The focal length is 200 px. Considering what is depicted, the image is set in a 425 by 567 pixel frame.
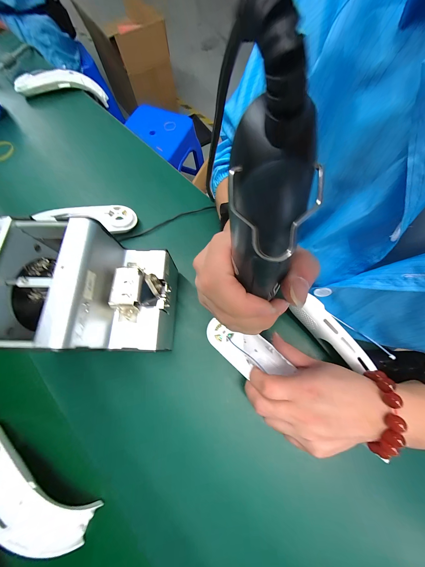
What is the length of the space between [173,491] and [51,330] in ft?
0.857

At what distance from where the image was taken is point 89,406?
0.910ft

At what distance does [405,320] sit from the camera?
0.207 metres

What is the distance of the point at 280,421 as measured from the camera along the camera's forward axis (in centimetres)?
20.5

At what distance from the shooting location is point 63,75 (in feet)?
1.532

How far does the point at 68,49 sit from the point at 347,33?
1403 mm

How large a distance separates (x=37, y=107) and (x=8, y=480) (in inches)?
28.38

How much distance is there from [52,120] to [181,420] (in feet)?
2.255

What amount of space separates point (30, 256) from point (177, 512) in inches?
13.86

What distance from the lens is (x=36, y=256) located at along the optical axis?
223 millimetres

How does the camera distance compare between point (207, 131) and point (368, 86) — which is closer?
point (368, 86)

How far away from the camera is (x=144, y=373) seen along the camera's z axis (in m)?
0.295

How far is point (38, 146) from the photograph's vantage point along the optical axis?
448 millimetres

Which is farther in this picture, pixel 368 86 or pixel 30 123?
pixel 30 123

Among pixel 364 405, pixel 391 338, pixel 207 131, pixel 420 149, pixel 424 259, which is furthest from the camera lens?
pixel 207 131

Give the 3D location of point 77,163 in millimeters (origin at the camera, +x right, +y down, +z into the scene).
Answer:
(-325, -289, 474)

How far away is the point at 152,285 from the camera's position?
23.3 centimetres

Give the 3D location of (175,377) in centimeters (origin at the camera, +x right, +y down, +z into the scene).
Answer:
(-5.6, 14.3, 30.0)

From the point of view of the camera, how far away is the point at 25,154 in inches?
17.48

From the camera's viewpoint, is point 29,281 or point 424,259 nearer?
point 424,259

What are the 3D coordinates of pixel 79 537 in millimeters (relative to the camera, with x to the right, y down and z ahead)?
(-154, 295, 228)

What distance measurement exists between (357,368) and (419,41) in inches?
10.98

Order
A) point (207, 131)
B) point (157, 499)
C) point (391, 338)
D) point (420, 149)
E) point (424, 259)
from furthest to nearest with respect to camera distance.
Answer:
point (207, 131) > point (157, 499) > point (391, 338) > point (424, 259) > point (420, 149)
